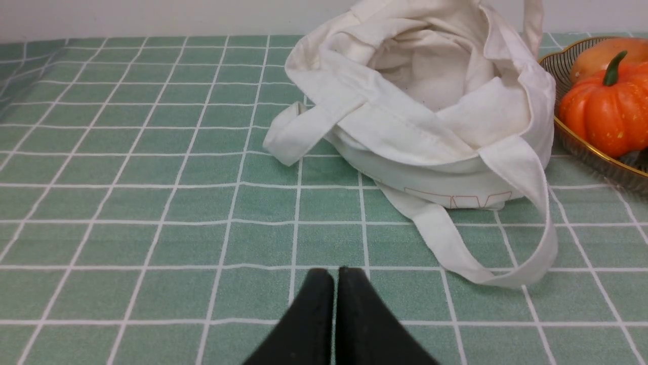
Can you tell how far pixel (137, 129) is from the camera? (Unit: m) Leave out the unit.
0.397
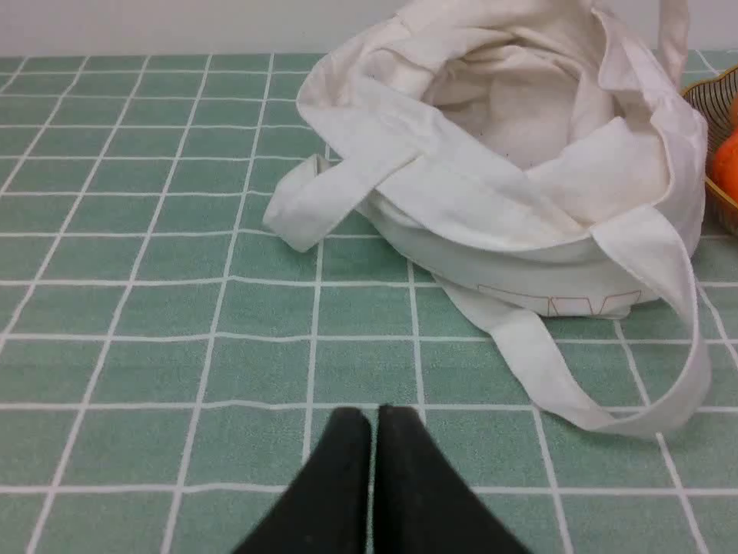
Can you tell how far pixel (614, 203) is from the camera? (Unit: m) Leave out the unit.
0.280
